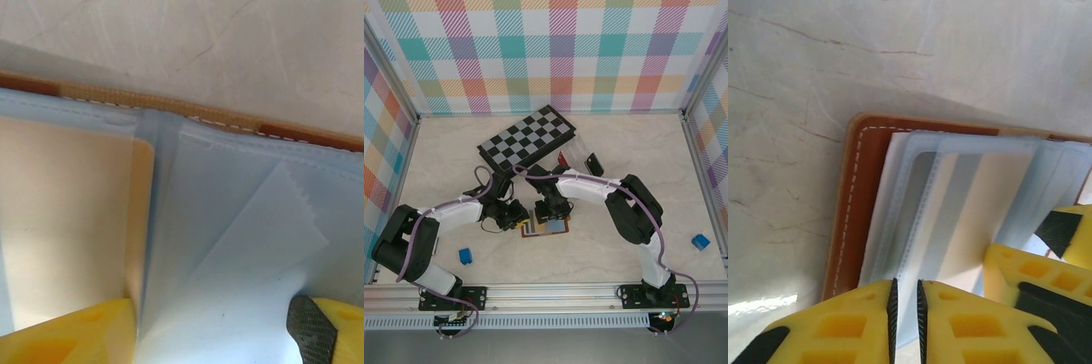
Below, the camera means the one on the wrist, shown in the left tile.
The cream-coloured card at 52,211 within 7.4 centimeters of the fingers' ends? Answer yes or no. Yes.
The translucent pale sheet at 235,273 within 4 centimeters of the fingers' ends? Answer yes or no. Yes.
